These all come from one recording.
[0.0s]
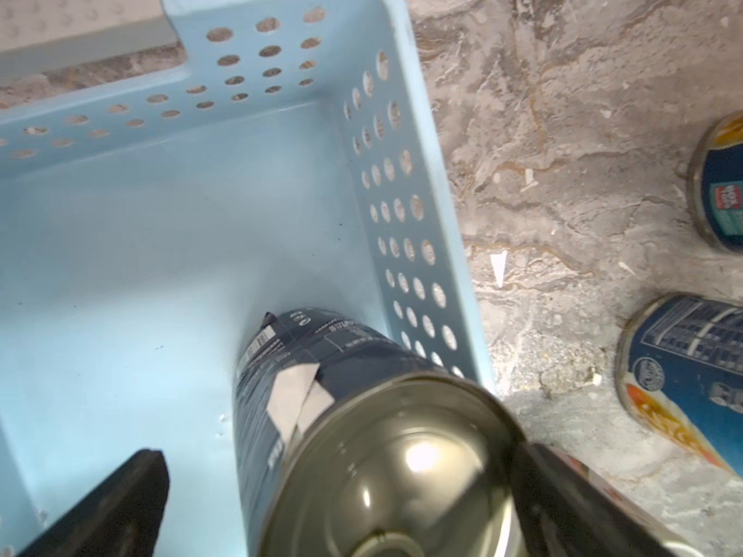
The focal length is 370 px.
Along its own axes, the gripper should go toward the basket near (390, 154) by 2 cm to the right and 6 cm up.
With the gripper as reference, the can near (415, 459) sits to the right.
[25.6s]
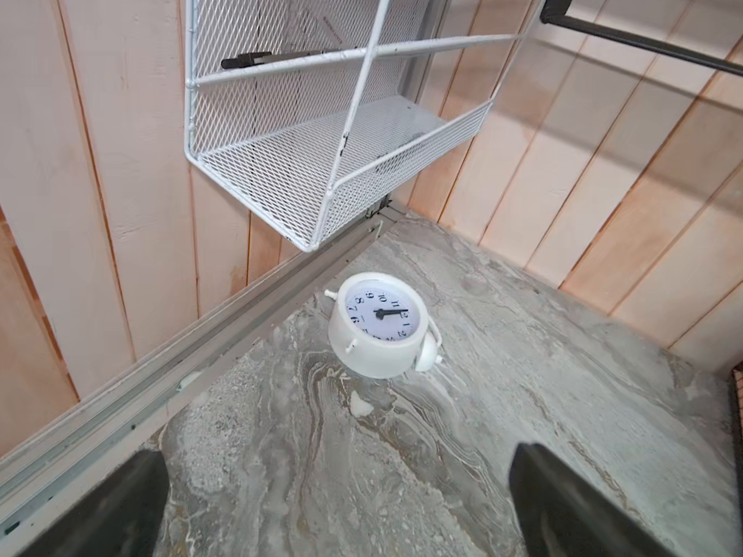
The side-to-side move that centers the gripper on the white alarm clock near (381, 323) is 4 cm to the right.
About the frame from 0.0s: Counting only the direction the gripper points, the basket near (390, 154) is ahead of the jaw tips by 7 cm.
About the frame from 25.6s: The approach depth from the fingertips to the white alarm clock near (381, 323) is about 20 cm.
